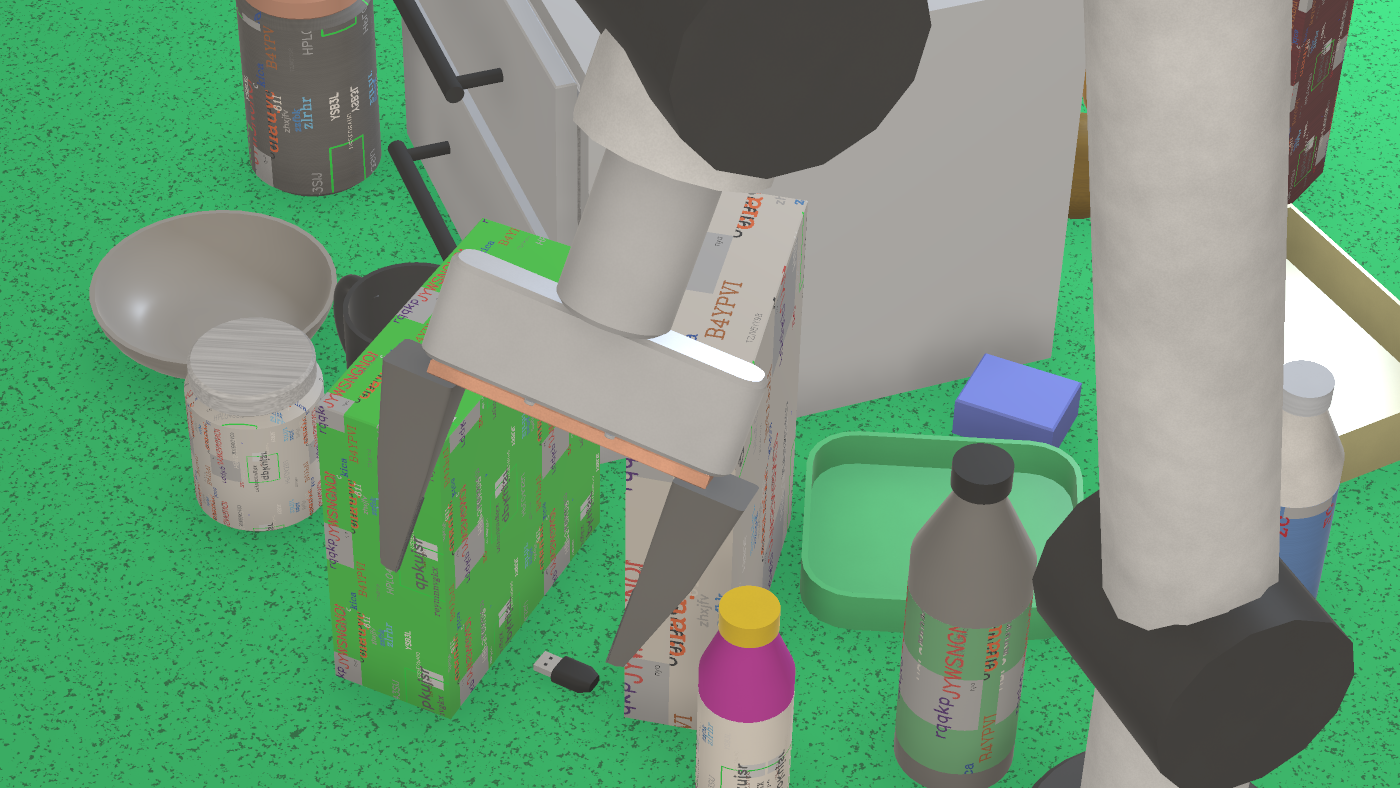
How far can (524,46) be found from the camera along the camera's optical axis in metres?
1.733

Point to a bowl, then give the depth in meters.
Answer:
(208, 282), 1.955 meters

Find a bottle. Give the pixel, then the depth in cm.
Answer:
(745, 696), 157.5 cm

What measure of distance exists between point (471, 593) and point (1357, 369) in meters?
0.581

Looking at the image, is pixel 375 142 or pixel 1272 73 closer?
pixel 1272 73

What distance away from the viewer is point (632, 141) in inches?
46.63

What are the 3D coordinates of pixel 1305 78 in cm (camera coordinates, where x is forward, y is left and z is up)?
(196.9, -36.9, 19.2)

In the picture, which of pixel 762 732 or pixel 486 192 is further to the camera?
pixel 486 192

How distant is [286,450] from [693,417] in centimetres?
56.9

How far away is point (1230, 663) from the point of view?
143.0 cm

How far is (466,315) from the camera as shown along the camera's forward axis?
1.246 meters

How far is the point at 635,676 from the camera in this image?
1677 millimetres

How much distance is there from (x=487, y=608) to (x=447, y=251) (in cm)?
26.7

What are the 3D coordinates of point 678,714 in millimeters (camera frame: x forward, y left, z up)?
(1688, 11, -168)

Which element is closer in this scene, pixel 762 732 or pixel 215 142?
pixel 762 732

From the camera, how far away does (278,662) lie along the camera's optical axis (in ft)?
5.658

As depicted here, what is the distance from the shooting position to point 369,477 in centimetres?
160.6

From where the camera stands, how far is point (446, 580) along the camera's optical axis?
163.0 cm

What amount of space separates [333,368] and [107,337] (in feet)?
0.456
